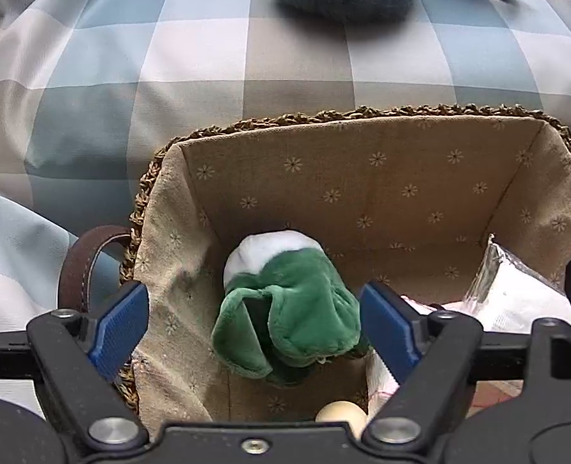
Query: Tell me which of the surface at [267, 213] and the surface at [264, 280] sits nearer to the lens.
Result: The surface at [264, 280].
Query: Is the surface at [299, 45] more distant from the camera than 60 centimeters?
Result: No.
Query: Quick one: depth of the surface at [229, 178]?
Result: Roughly 24.4 centimeters.
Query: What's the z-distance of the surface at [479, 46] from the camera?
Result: Roughly 28.0 centimeters.
